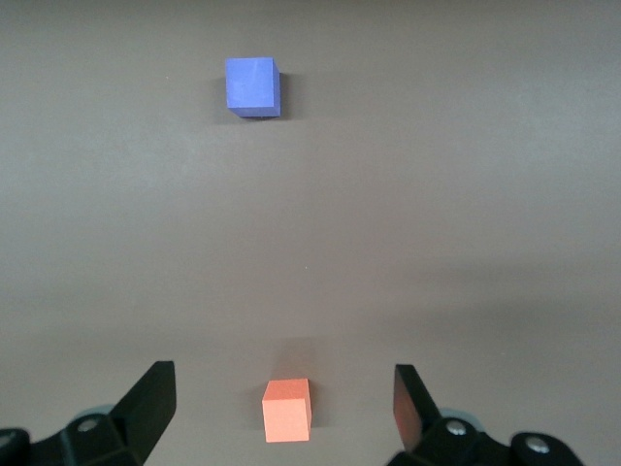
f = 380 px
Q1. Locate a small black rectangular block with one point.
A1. Not found.

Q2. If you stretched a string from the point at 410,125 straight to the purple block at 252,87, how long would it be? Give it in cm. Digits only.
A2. 22.0

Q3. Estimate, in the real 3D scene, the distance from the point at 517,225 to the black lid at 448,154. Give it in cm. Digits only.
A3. Not visible.

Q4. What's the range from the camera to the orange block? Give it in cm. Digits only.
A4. 51.6

